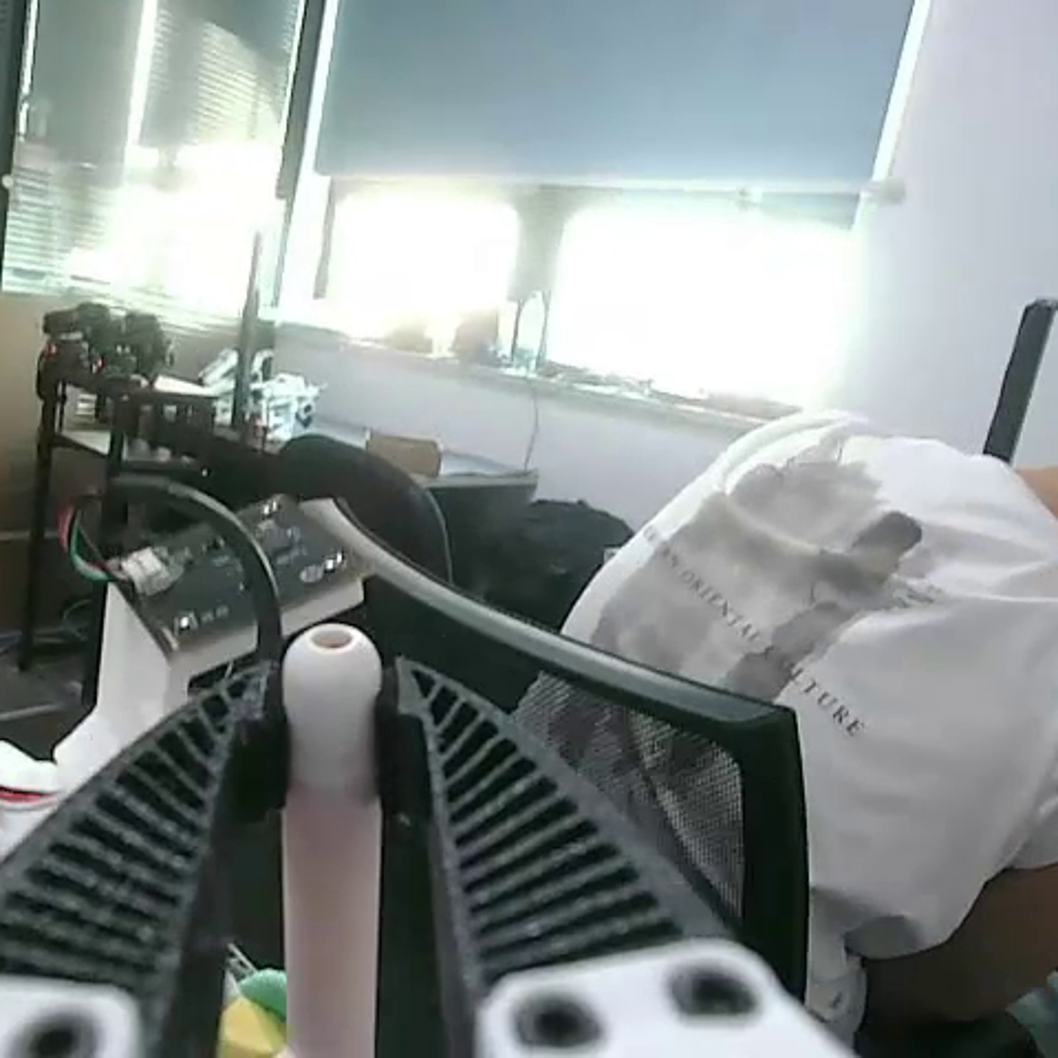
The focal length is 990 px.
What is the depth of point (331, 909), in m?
0.137
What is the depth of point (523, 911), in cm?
8.5
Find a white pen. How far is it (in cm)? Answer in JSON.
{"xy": [327, 752], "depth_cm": 12.7}
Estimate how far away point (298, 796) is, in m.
0.130
